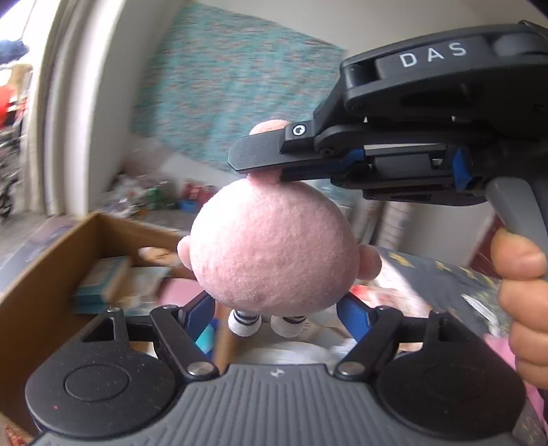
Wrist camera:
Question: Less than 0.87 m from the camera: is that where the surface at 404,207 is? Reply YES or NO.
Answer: NO

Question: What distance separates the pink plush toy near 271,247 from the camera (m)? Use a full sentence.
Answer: The photo places the pink plush toy near 271,247 at a depth of 0.11 m.

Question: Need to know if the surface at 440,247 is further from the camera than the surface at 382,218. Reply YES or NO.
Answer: YES

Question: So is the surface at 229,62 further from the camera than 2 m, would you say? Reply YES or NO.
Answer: NO

